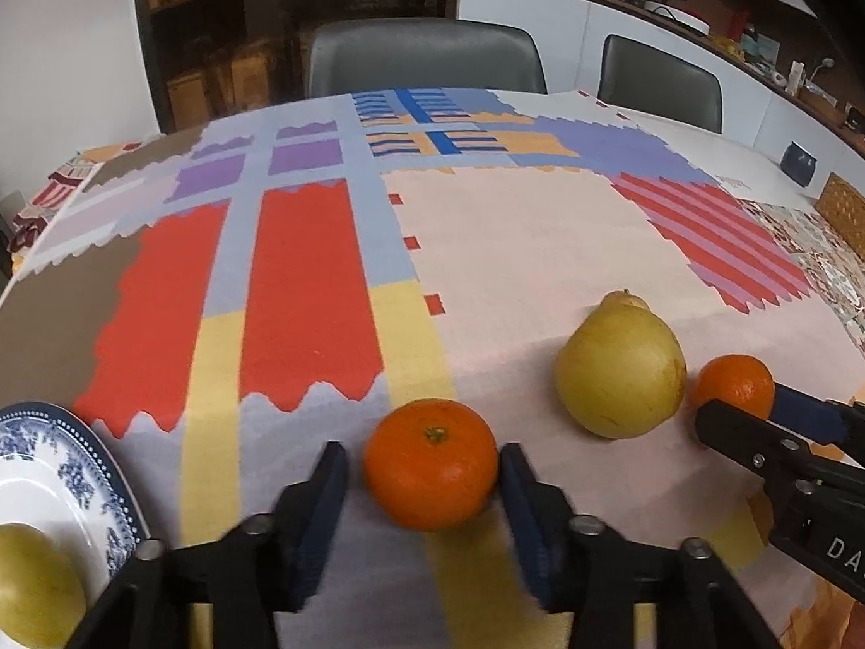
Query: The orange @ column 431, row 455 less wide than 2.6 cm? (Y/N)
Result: N.
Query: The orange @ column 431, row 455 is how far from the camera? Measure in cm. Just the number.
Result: 10.1
